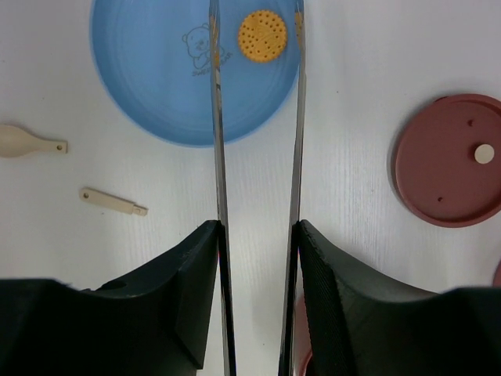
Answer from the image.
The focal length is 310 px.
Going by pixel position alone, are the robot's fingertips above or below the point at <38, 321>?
above
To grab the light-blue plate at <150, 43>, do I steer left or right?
left
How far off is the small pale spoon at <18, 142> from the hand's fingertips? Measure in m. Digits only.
0.299
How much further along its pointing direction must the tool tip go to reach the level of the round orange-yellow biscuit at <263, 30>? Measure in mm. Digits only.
223
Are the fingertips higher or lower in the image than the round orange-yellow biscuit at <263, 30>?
lower
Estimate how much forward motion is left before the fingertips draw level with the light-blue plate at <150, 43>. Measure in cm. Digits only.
22.1
